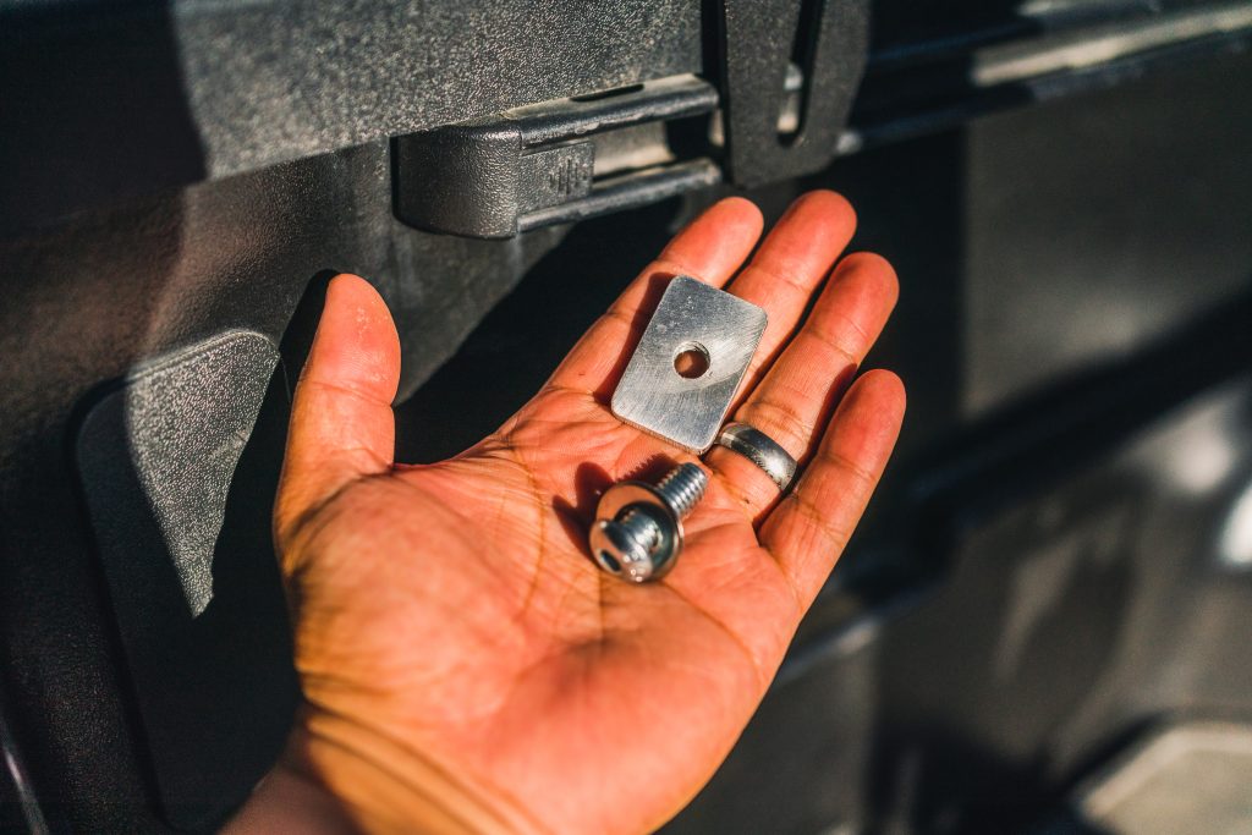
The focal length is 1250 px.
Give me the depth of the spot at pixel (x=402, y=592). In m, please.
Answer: roughly 0.275 m
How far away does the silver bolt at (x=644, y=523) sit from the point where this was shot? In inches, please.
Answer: roughly 11.5 in
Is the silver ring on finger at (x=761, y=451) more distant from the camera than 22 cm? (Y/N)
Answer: Y
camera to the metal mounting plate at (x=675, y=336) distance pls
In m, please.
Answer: roughly 0.330 m
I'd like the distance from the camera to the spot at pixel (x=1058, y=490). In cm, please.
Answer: roughly 45.3 cm
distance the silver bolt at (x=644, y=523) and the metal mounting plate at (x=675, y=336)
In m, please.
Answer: roughly 0.060 m
